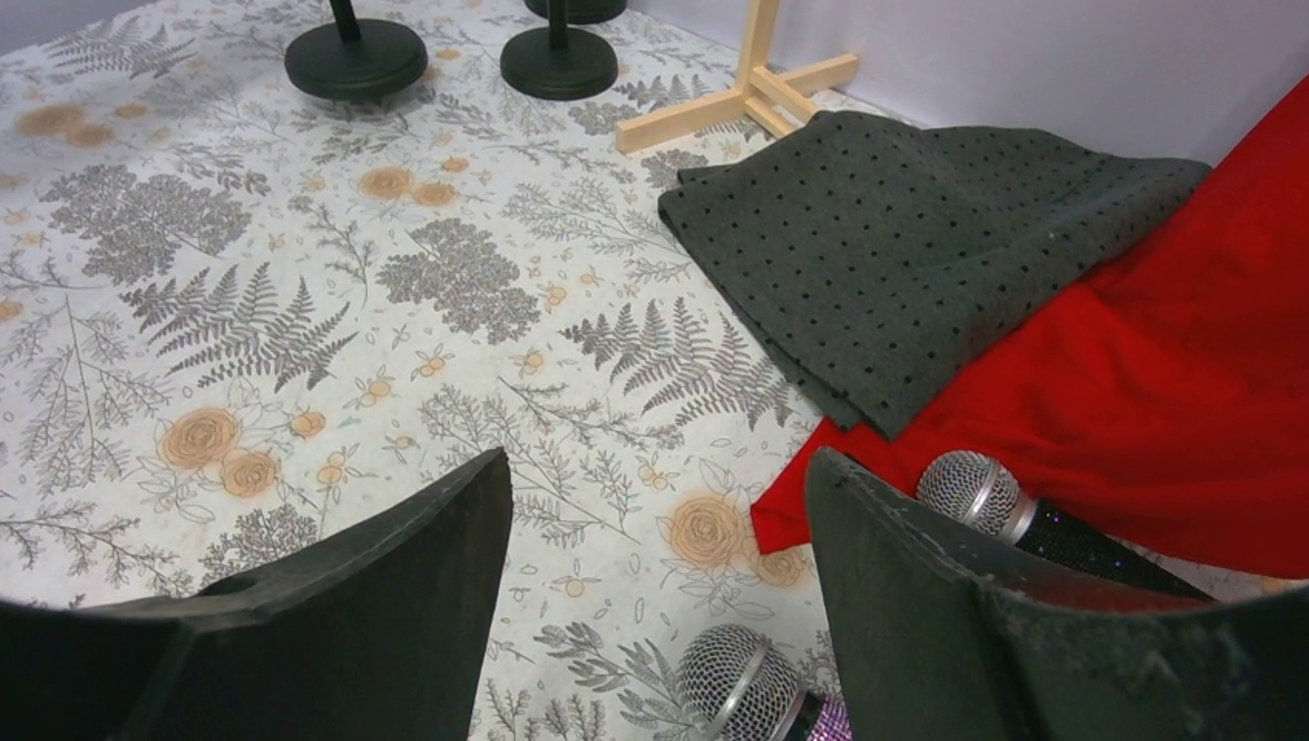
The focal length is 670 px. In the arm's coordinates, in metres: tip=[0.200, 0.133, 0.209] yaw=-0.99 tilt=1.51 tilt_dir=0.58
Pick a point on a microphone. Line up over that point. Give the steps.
Microphone: pixel (743, 690)
Going straight down, the gripper lands at: (632, 676)
Gap right in the picture ≈ 0.044 m
Gap up in the picture ≈ -0.016 m
Picture right, in the arm's axes = (cos(yaw), sin(yaw)) = (cos(-0.99), sin(-0.99)) = (0.549, -0.836)
Picture up, in the arm's axes = (-sin(yaw), cos(yaw)) = (0.836, 0.549)
Move = gap right * picture right + gap up * picture up = 0.044 * (0.549, -0.836) + (-0.016) * (0.836, 0.549) = (0.011, -0.046) m
Goal = tip + move = (0.200, 0.133) + (0.011, -0.046) = (0.211, 0.087) m
Distance to move = sqrt(0.011^2 + (-0.046)^2) = 0.047 m
Lined up before moving (within 0.02 m)? 0.047 >= 0.02, so no
